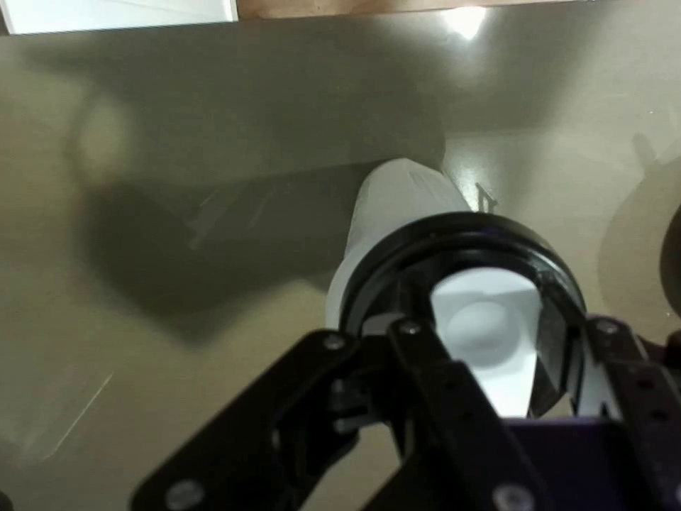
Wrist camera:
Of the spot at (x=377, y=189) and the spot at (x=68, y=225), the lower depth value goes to the spot at (x=377, y=189).
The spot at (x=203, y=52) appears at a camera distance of 352 millimeters.
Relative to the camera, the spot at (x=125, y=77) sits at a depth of 361 millimeters.
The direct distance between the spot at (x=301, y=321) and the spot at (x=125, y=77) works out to 213 millimeters.
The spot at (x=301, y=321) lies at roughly 423 millimeters from the camera.
